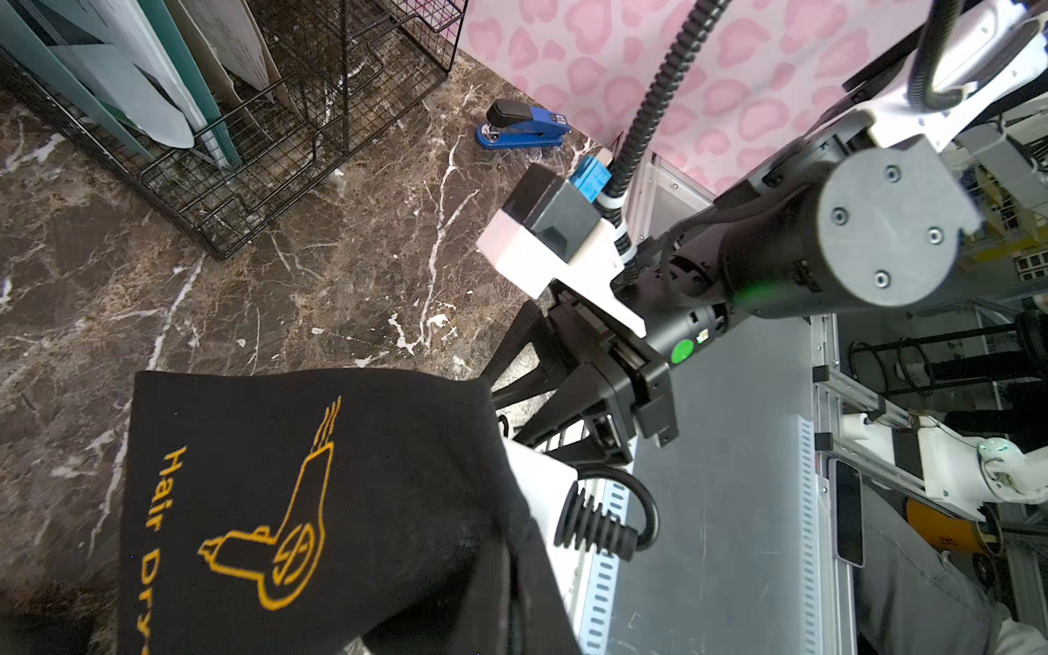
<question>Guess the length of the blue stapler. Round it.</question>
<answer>14 cm</answer>
